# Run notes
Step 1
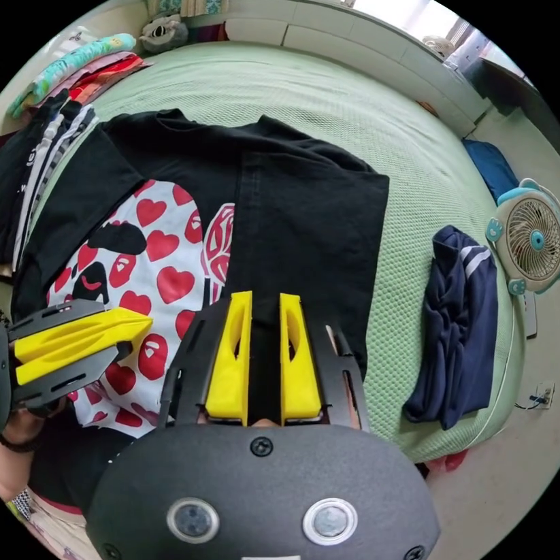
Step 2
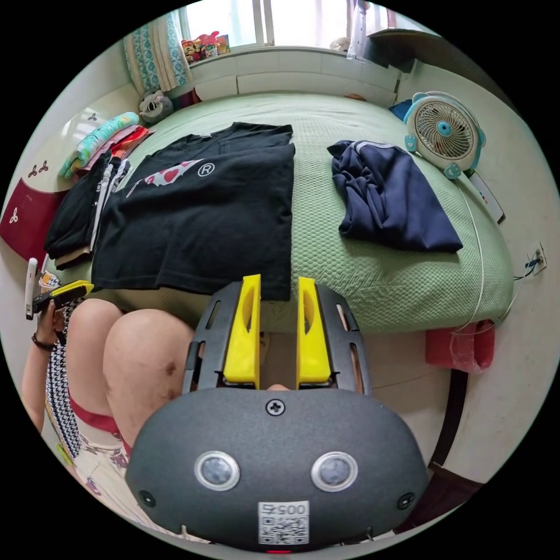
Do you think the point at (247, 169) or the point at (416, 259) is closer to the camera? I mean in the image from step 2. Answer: The point at (416, 259).
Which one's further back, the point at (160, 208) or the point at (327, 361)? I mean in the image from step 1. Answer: The point at (160, 208).
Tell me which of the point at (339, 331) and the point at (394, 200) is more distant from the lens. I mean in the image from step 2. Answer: The point at (394, 200).
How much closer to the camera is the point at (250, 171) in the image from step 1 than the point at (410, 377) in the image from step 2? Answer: 0.339 meters.
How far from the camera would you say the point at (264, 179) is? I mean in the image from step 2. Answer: 0.244 meters.
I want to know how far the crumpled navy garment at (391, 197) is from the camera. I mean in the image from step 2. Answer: 0.200 meters.
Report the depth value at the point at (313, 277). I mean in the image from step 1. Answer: 0.185 meters.
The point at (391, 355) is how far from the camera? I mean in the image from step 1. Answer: 0.178 meters.
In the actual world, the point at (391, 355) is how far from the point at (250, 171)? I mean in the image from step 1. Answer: 0.266 meters.
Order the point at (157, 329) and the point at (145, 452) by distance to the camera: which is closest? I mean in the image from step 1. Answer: The point at (145, 452).
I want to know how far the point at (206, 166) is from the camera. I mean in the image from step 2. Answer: 0.262 meters.
